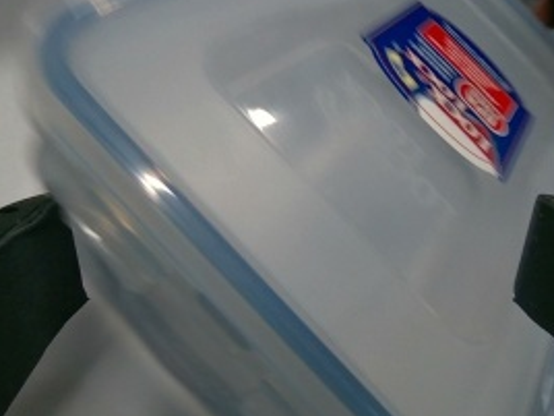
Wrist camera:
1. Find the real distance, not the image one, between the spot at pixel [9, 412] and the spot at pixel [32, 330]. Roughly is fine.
approximately 2 in
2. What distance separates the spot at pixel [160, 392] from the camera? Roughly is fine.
approximately 5 in
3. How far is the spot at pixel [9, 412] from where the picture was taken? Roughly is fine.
approximately 4 in
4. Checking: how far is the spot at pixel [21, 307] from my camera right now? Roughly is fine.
approximately 3 in
